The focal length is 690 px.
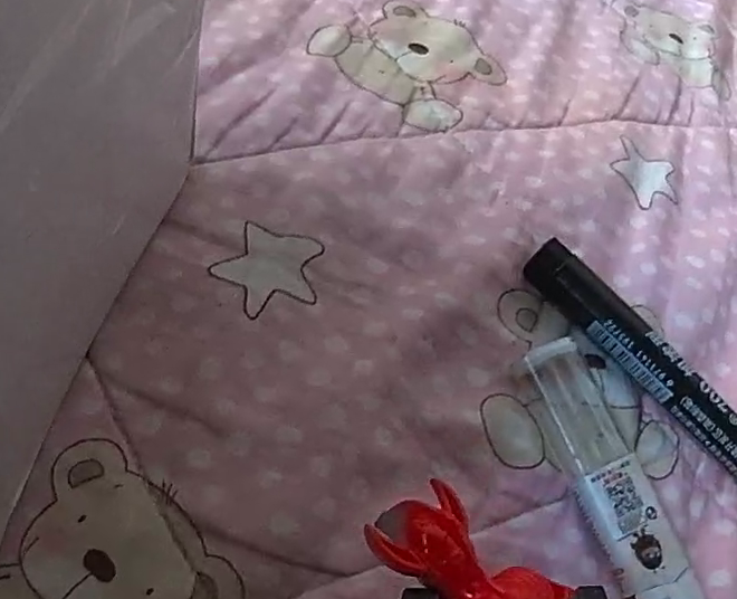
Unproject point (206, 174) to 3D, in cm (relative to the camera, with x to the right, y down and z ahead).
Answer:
(-4.5, -3.5, 18.3)

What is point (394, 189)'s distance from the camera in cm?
19.3

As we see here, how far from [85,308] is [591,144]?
0.545 ft

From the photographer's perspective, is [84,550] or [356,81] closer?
[84,550]

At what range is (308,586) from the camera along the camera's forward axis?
13.5 cm

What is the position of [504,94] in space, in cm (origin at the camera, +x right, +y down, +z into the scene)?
(4.3, -7.1, 22.6)

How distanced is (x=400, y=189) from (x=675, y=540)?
119mm

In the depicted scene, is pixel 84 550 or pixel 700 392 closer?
pixel 84 550

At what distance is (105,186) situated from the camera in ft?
0.410

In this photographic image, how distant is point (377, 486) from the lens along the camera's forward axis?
0.149m

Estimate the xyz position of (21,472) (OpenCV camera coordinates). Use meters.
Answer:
(-0.073, 0.032, 0.128)

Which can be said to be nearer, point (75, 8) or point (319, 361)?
point (75, 8)

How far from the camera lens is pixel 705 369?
0.602ft

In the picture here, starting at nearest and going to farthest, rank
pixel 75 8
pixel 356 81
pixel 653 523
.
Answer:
pixel 75 8
pixel 653 523
pixel 356 81

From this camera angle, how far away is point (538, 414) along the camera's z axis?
166 mm

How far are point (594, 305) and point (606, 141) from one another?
0.078 metres

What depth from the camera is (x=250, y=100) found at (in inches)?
7.88

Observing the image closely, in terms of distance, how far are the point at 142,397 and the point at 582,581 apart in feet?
0.363

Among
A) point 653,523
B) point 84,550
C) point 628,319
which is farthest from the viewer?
point 628,319

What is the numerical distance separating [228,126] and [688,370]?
145 millimetres

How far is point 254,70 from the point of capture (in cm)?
20.7

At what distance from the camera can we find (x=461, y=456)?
0.156 metres

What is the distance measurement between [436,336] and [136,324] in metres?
0.073
